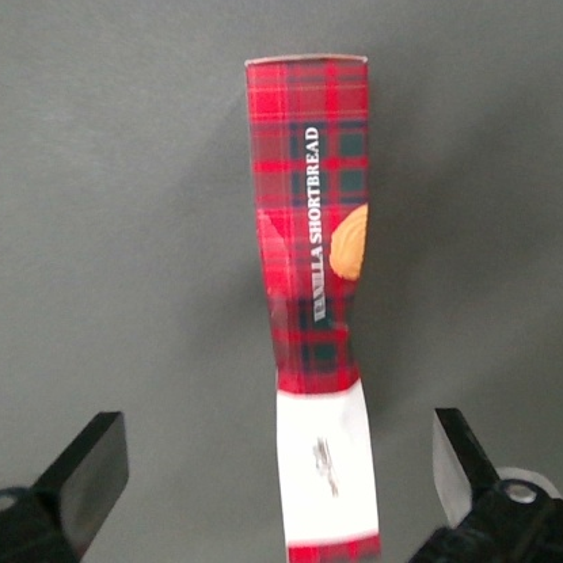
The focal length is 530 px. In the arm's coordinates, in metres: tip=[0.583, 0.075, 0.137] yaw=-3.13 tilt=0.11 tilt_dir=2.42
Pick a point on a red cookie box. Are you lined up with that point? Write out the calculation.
Red cookie box: at (319, 305)
Spot straight below the gripper: (273, 351)
Gap right in the image ~ 0.017 m
Gap up in the image ~ 0.020 m
Image right, in the arm's axes = (cos(yaw), sin(yaw)) = (cos(-3.13), sin(-3.13)) = (-1.000, -0.012)
Image up, in the arm's axes = (-sin(yaw), cos(yaw)) = (0.012, -1.000)
Move = gap right * image right + gap up * image up = 0.017 * (-1.000, -0.012) + 0.020 * (0.012, -1.000) = (-0.017, -0.020) m
Target = tip + move = (0.583, 0.075) + (-0.017, -0.020) = (0.566, 0.055) m
Distance to move = sqrt((-0.017)**2 + (-0.020)**2) = 0.026 m
Lined up (within 0.02 m)? 0.026 >= 0.02, so no
